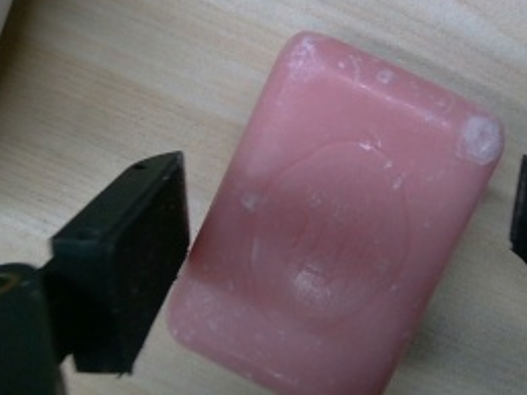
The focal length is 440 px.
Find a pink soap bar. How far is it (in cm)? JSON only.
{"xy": [367, 155], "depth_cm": 9.1}
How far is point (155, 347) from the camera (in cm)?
12.8
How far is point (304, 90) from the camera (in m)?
0.092
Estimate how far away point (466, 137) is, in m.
0.090
